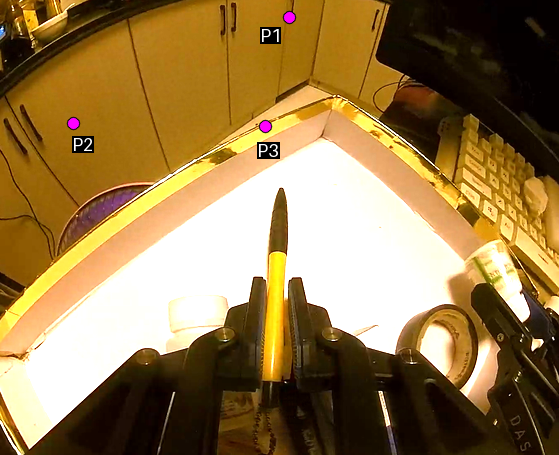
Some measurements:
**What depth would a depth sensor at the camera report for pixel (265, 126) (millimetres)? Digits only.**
154

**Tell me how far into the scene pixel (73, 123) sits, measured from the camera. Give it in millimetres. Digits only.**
491

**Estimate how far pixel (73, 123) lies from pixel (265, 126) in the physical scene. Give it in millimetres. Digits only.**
689

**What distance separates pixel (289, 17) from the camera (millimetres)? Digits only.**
917

